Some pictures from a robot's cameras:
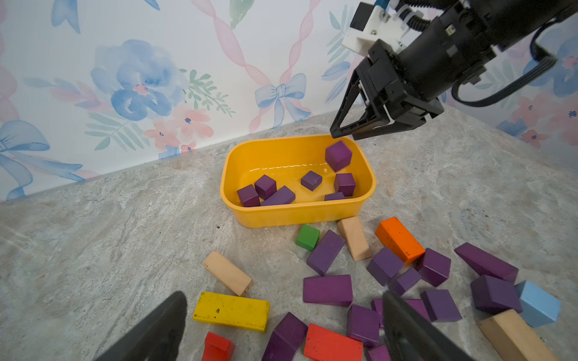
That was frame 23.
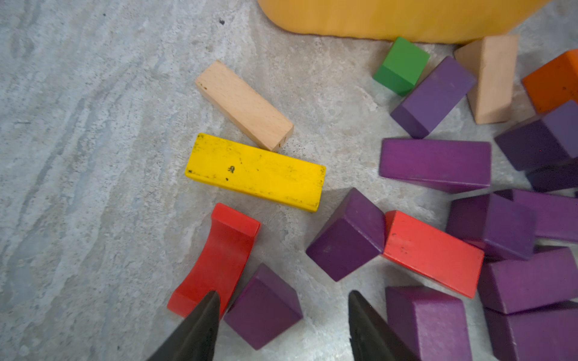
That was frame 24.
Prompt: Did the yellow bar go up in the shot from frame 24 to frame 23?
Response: no

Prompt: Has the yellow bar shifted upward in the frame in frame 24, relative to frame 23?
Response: yes

